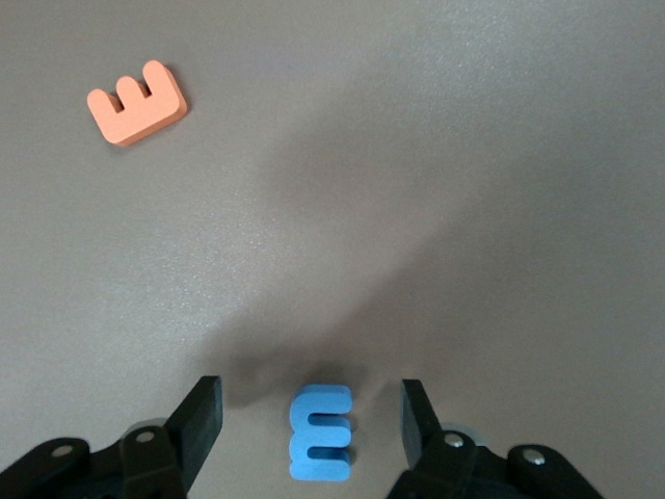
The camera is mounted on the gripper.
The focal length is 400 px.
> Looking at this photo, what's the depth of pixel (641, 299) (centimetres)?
15.8 centimetres
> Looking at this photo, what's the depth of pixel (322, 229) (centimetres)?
15.6 centimetres
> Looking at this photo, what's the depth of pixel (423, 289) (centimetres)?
15.8 centimetres
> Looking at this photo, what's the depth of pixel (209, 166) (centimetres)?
15.4 centimetres
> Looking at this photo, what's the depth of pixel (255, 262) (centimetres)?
15.7 centimetres
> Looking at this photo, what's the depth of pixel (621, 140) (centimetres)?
15.3 centimetres
